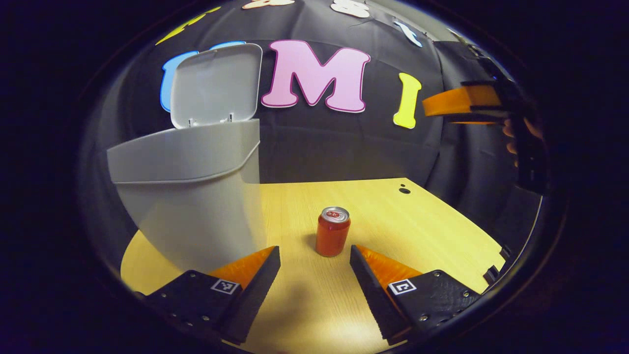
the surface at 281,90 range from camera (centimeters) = 40.7
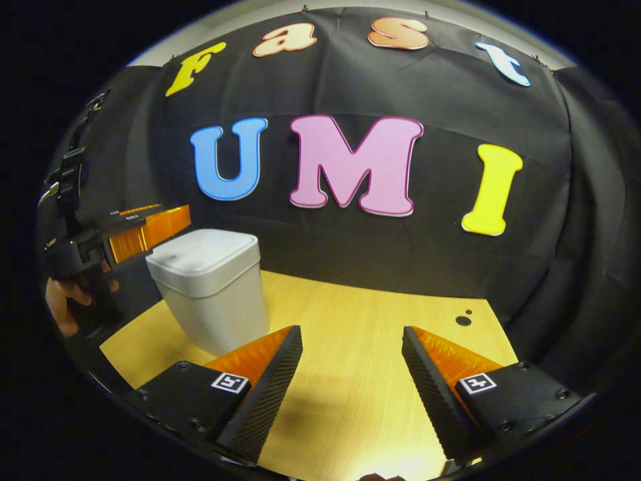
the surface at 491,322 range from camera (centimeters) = 47.7
